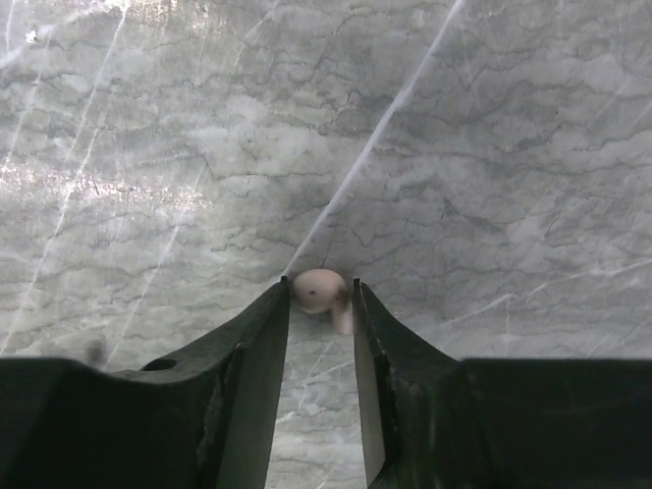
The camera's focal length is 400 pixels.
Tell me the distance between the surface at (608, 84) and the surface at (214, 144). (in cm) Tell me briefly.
approx 13.1 cm
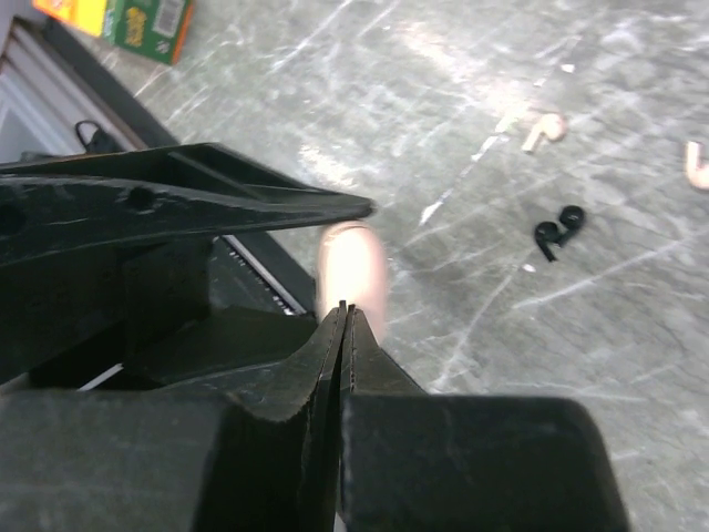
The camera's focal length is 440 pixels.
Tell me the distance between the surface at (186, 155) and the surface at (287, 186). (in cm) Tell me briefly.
approx 4.1 cm
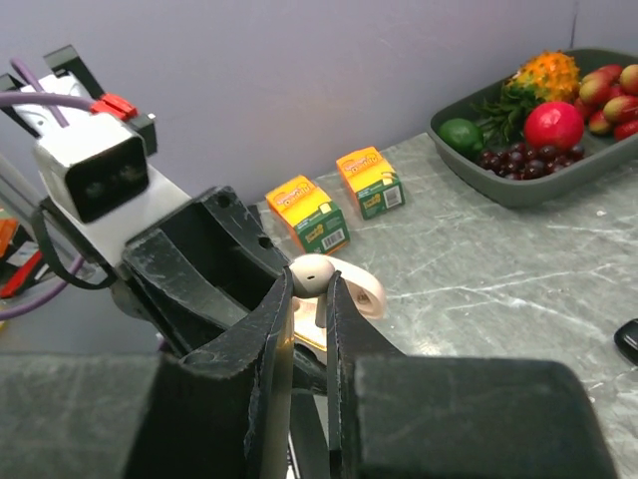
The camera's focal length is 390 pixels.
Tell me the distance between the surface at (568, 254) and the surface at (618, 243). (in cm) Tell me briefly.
approx 5.9 cm
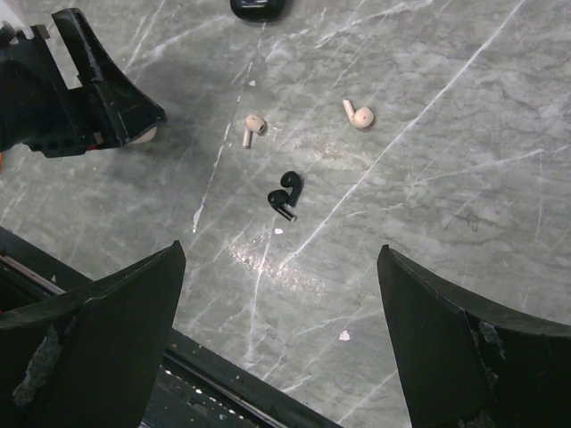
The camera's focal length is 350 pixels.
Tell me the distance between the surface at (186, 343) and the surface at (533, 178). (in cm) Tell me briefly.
approx 33.8 cm
